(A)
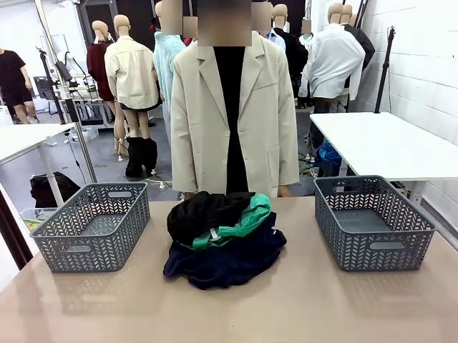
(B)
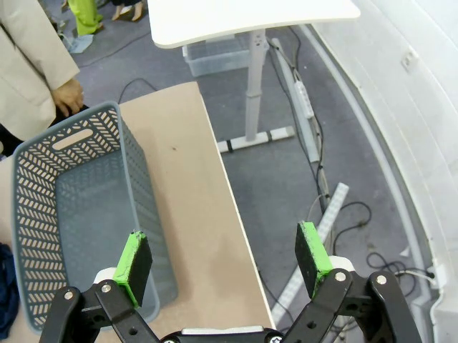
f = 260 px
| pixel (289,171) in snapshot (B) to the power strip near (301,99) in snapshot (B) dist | 0.46m |
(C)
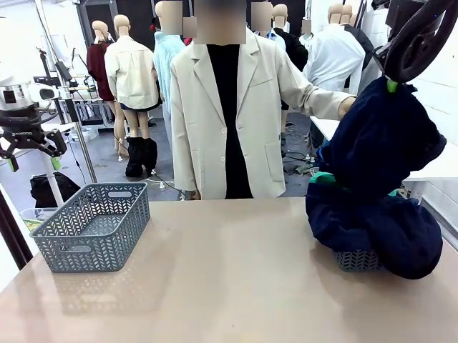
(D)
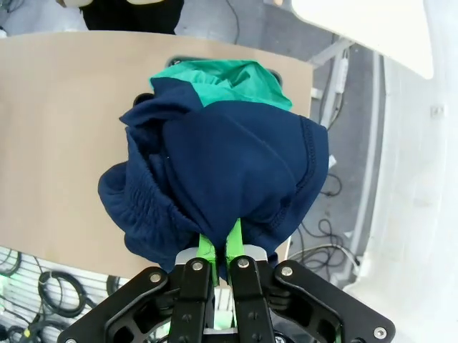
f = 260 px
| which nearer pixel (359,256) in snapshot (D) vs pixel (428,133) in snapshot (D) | Pixel (428,133) in snapshot (D) |
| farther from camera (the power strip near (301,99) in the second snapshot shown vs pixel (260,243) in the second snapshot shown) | The power strip near (301,99) in the second snapshot shown |
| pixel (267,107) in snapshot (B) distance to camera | 1.50m |
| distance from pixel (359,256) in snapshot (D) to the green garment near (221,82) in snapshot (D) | 1.65m |
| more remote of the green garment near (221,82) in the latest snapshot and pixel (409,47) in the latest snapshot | Pixel (409,47) in the latest snapshot |
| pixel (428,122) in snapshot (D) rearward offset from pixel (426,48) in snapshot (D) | 0.47m |
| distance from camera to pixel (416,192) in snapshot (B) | 1.15m |
